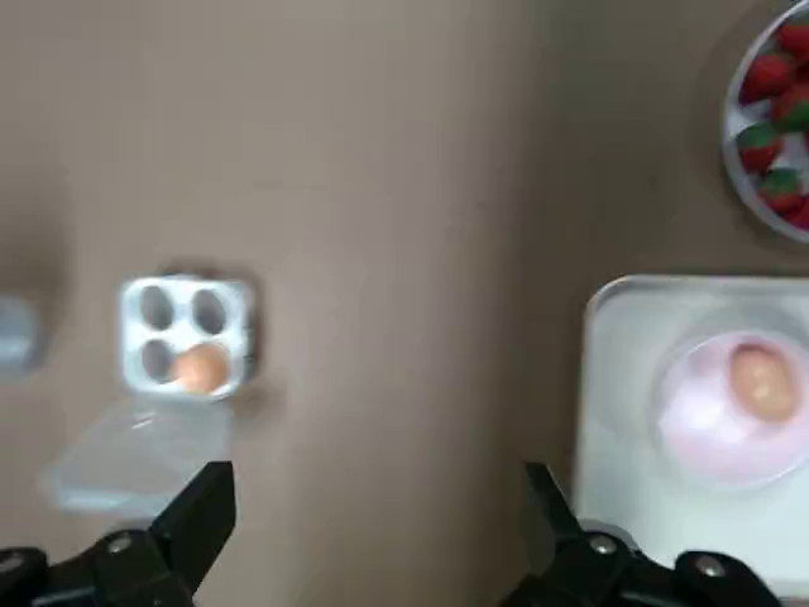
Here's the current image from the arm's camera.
Query: Left/right offset of the pink bowl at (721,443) with respect to the end effector in cm? Count right as positive.
Result: 26.2
Query: fingertips to the pink bowl, forward component along the gripper's pointing direction only in cm?
Result: 23.8
Query: Give me the side offset to the egg at (200,367), measured from the fingertips. (Unit: cm) Use signs: + is right.
Result: -16.4
Query: Teleop check — nudging the hand 31 centimeters forward, would it still be short of the egg at (200,367)? Reply YES or NO.
Result: NO
